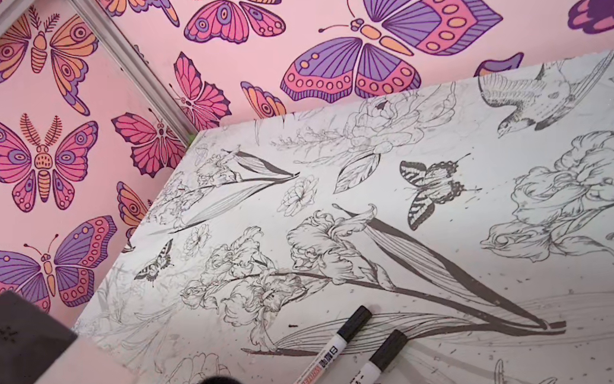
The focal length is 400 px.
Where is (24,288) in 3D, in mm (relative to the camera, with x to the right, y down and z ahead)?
(-510, 158, 617)

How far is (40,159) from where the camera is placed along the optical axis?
65.1 cm

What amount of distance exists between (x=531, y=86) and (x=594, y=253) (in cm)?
19.7

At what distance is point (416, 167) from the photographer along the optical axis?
1.581ft

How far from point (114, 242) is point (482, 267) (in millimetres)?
661

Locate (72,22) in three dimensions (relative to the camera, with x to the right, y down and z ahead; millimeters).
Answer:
(-434, -293, 705)

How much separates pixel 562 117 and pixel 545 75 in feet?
0.21

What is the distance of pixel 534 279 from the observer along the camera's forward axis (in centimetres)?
34.5

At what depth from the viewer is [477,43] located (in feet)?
1.71

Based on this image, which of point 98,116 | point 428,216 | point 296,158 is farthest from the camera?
point 98,116

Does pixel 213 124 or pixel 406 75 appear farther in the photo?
pixel 213 124

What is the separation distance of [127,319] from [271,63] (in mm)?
436

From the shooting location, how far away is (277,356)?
1.294 ft

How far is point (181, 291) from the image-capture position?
533 millimetres

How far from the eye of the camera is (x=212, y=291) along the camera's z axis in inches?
19.81

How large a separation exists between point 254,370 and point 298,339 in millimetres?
55

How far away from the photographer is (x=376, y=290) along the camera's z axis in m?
0.40

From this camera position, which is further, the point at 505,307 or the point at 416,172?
the point at 416,172

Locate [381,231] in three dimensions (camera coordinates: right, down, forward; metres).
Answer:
(0.072, 0.041, 0.444)

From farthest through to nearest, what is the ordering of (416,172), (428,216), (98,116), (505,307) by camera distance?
1. (98,116)
2. (416,172)
3. (428,216)
4. (505,307)

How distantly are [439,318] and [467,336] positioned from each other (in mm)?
25

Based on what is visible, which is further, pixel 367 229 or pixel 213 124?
pixel 213 124

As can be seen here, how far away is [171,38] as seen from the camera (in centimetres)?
71.5
